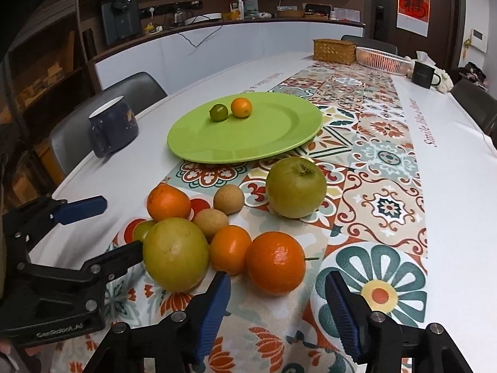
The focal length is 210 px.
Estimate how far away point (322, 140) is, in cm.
26.2
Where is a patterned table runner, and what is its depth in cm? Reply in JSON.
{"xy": [277, 367], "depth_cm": 11.0}
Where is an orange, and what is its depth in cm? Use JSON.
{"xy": [275, 258], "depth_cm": 12.1}
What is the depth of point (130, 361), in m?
0.049
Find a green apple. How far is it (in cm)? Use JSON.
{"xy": [294, 184], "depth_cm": 15.1}
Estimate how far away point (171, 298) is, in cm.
13.9
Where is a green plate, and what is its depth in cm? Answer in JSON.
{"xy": [281, 122], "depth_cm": 28.3}
